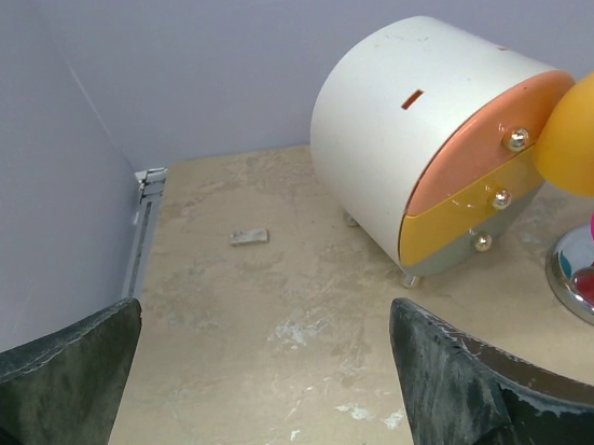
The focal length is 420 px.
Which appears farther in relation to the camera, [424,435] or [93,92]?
[93,92]

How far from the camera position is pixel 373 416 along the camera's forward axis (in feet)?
1.457

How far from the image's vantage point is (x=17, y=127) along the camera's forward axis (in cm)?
47.8

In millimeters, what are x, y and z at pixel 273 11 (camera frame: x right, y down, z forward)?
(-32, -283, 569)

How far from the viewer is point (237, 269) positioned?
58.9 centimetres

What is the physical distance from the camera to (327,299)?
0.540 meters

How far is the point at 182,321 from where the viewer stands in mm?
550

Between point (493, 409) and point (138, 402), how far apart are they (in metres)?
0.504

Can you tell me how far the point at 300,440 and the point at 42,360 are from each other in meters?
0.411

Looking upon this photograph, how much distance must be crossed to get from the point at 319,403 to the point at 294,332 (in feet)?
0.300

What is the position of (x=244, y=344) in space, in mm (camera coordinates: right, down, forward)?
(-66, 152, 517)

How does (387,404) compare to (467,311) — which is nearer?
(387,404)

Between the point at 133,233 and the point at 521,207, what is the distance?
59.0 centimetres

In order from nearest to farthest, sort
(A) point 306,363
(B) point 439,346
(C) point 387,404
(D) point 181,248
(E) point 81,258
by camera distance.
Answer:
(B) point 439,346 < (C) point 387,404 < (A) point 306,363 < (E) point 81,258 < (D) point 181,248

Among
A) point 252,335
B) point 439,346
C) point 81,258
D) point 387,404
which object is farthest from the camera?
point 81,258

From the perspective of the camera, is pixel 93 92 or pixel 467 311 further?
pixel 93 92

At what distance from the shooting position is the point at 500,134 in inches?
14.57

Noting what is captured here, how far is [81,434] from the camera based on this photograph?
0.331 feet

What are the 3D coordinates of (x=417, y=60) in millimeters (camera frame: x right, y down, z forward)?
(115, -153, 404)

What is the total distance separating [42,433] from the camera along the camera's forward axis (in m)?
0.085

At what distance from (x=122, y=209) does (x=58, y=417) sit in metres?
0.657

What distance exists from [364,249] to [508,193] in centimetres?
20.6

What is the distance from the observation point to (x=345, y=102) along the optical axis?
1.419ft
